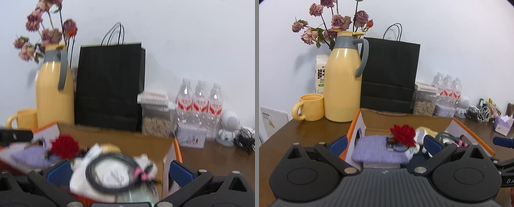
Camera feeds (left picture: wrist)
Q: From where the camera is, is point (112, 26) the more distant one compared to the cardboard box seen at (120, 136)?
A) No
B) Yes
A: B
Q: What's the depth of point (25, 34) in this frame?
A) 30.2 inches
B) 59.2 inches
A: A
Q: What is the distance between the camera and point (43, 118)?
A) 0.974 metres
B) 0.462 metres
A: B
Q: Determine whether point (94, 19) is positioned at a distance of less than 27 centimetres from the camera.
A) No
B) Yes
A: A
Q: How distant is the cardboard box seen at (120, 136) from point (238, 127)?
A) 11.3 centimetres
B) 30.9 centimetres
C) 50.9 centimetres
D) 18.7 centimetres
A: C
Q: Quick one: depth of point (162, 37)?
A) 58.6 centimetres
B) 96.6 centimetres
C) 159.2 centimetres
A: A
